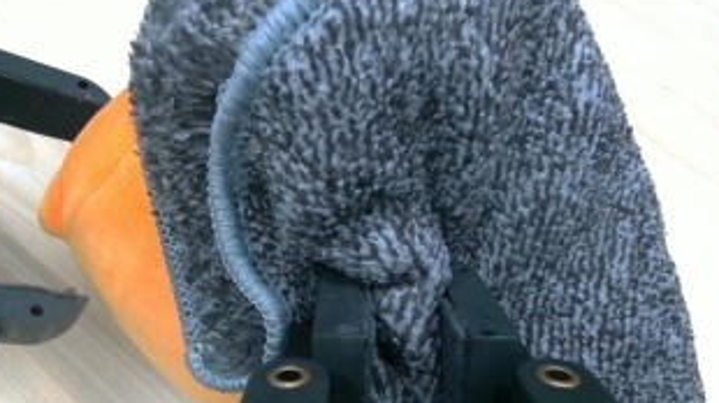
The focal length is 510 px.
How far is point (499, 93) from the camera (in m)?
0.085
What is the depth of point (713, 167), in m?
0.241
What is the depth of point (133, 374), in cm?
18.9
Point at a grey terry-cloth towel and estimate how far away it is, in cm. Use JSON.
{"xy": [386, 137], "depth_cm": 8.6}
